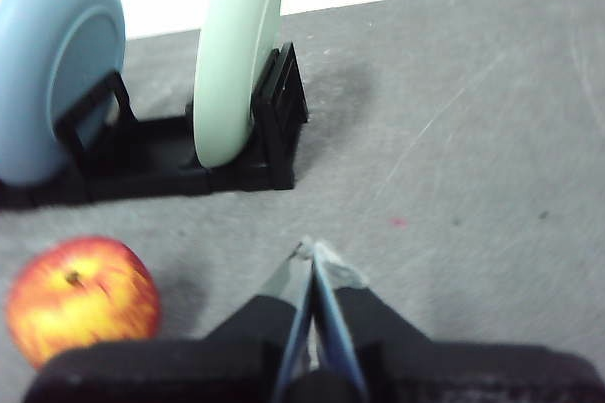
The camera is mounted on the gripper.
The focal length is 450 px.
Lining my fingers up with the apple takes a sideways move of eleven centimetres left.
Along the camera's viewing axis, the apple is twenty-one centimetres out.
